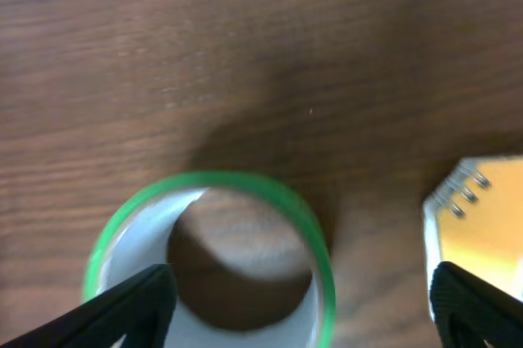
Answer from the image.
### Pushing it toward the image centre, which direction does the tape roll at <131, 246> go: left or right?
Right.

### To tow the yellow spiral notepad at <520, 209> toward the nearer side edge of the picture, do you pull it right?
Yes.

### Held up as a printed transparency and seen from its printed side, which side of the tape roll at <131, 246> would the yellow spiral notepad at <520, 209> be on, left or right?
Right.

